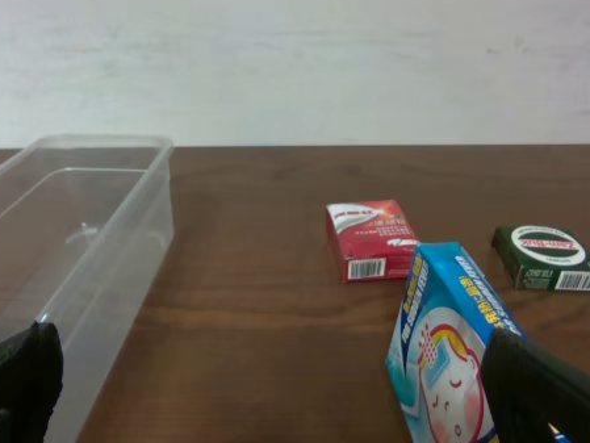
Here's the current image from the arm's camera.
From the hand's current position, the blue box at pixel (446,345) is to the right.
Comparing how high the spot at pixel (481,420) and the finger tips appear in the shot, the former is lower.
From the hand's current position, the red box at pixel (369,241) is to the right.
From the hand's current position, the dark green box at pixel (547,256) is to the right.
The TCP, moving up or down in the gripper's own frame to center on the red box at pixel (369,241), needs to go 10.4 cm down.
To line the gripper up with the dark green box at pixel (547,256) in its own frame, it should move 22.3 cm to the right and 11.0 cm down.
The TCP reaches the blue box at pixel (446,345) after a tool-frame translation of 8.4 cm to the right, 7.6 cm down and 8.7 cm forward.
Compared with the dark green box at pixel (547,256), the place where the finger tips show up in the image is lower.
